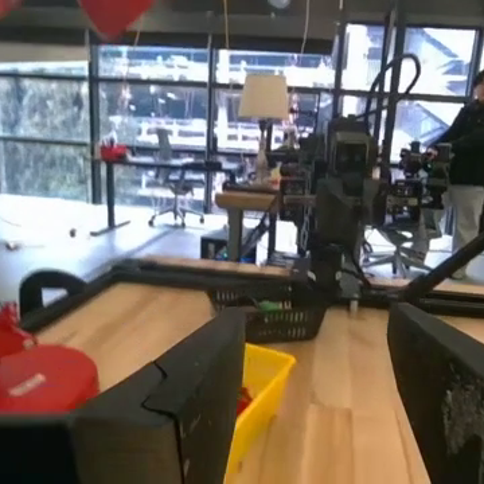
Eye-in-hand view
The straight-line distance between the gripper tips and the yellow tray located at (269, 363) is 335 millimeters.
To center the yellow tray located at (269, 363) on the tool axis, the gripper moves 24 millimeters left and 200 millimeters down.
